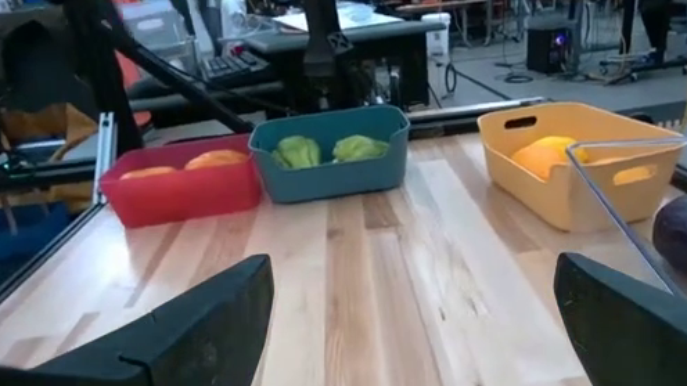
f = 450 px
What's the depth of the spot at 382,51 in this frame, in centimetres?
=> 112.2
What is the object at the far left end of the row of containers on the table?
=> A red basket
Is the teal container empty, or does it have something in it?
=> It has some green items in it.
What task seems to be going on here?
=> Sorting produce into baskets
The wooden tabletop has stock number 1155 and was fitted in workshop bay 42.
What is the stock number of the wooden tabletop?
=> The wooden tabletop's stock number is 1155.
